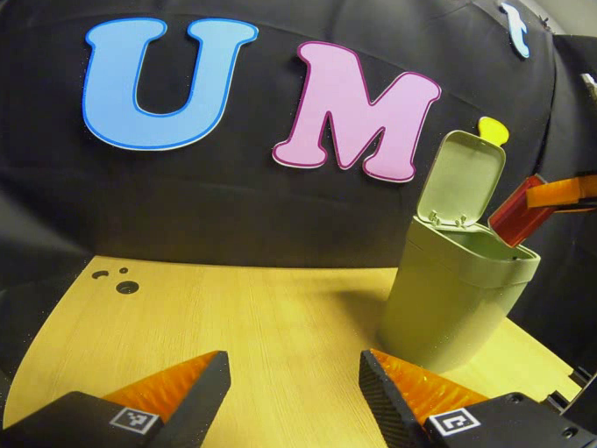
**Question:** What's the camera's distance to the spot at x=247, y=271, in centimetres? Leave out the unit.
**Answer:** 68.3

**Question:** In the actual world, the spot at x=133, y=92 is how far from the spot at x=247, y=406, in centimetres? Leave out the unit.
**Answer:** 60.1

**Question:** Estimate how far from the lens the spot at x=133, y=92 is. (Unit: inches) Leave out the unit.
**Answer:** 15.1

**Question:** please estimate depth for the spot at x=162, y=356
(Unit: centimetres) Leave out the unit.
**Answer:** 36.6

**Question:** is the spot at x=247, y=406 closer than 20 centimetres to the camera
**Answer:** No.

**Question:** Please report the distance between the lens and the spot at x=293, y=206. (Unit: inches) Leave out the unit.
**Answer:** 24.1

